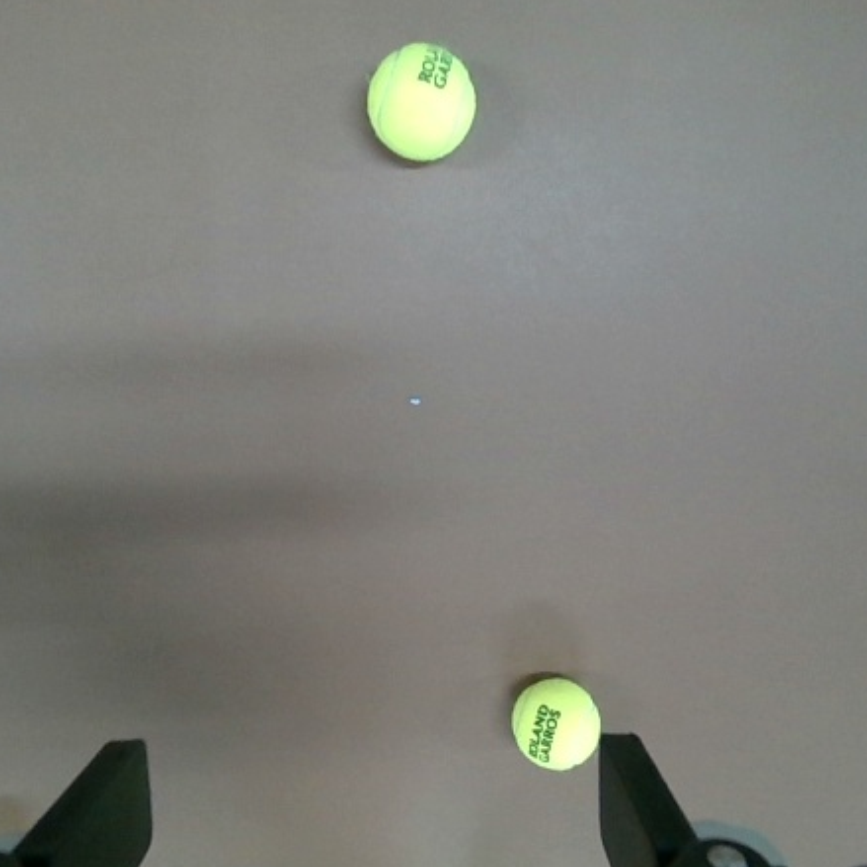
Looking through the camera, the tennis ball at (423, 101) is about 18 inches away.
